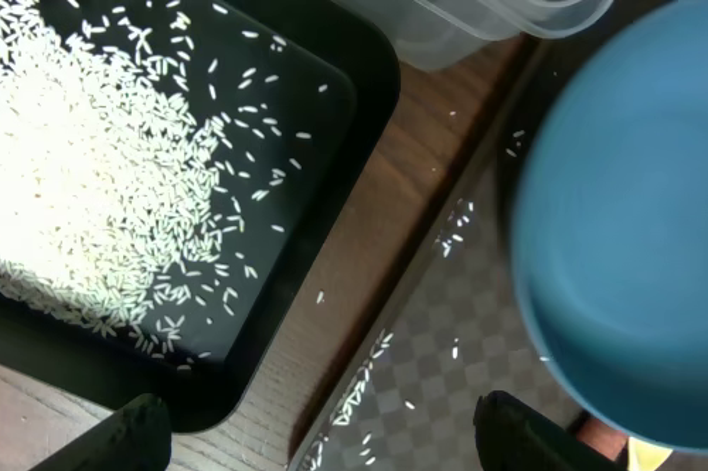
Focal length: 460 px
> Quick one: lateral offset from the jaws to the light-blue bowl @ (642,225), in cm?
17.0 cm to the right
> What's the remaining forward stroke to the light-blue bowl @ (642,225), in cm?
15.2 cm
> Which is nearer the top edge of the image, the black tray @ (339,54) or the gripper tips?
the black tray @ (339,54)
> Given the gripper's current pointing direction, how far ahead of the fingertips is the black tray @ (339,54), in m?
0.155 m
